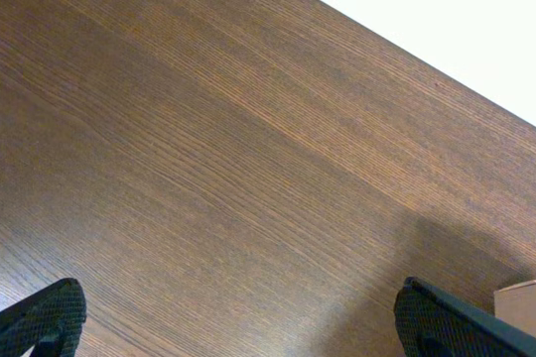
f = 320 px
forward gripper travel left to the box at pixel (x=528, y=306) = 6.2 in
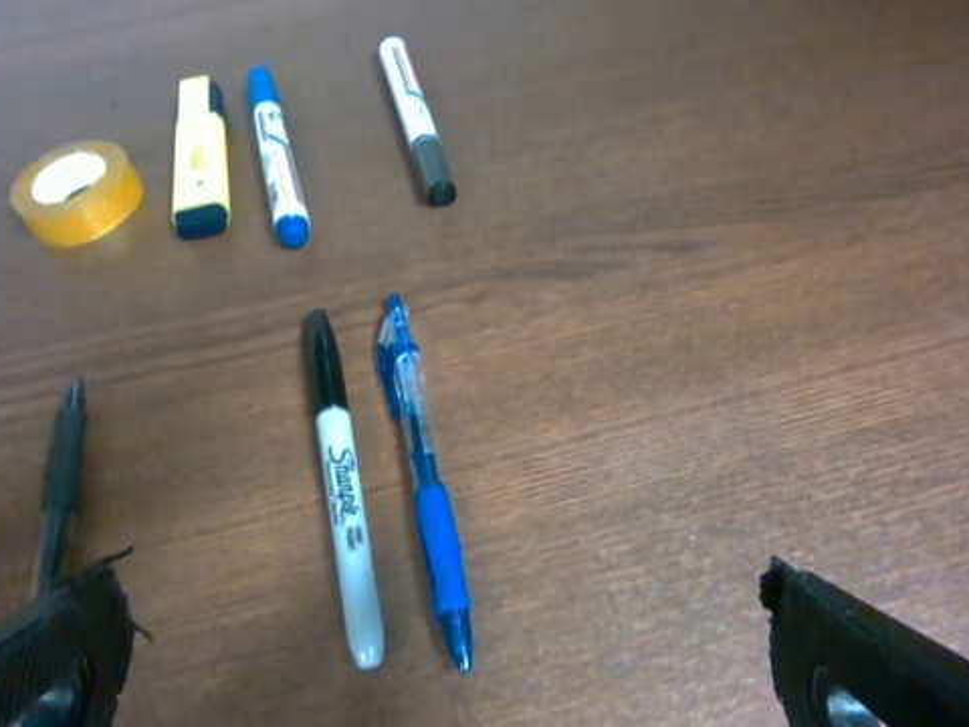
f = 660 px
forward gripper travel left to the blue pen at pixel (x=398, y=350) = 6.2 in
